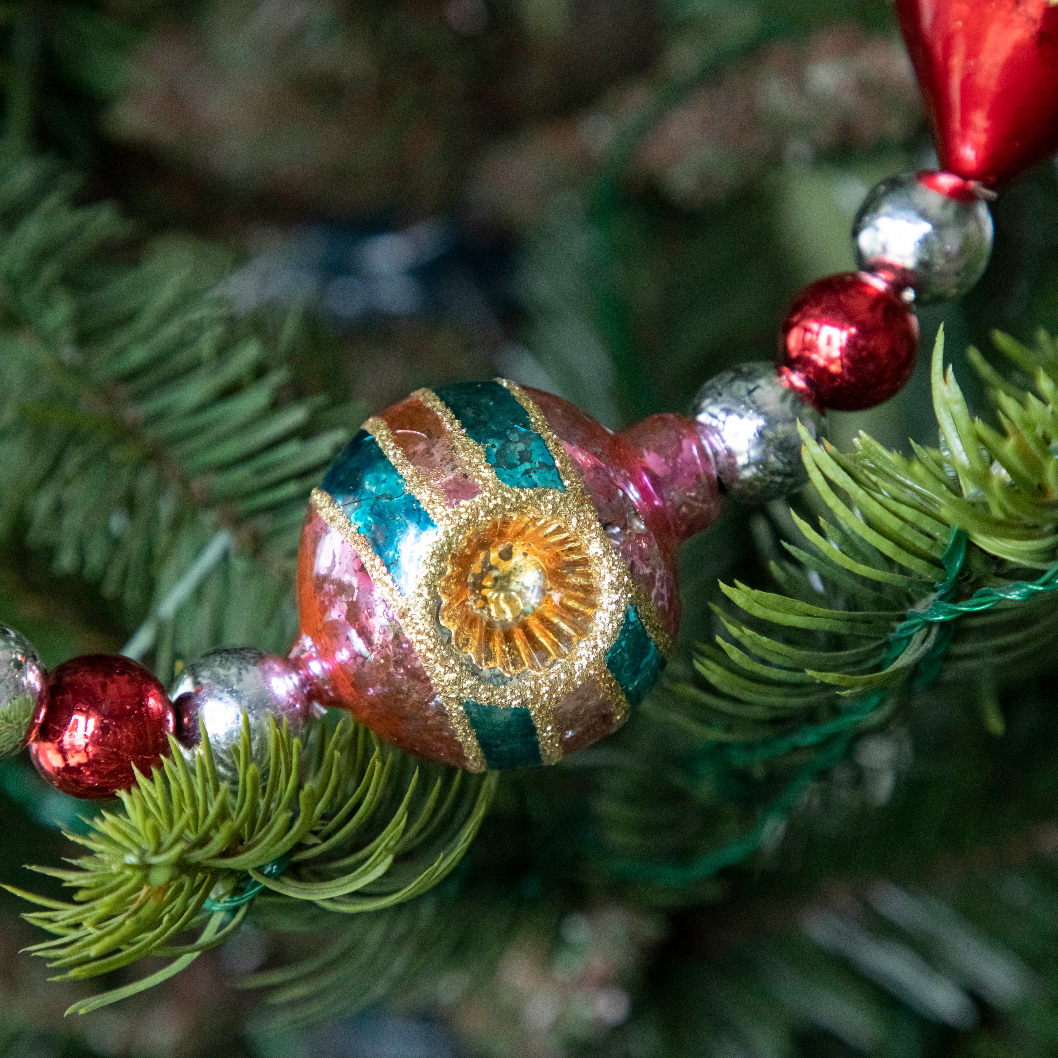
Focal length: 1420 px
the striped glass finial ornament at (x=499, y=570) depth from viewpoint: 5 inches
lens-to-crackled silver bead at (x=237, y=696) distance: 5 inches
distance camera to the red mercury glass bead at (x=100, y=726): 5 inches
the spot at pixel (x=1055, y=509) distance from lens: 4 inches
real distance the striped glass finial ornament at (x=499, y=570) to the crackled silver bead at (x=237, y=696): 1 inch
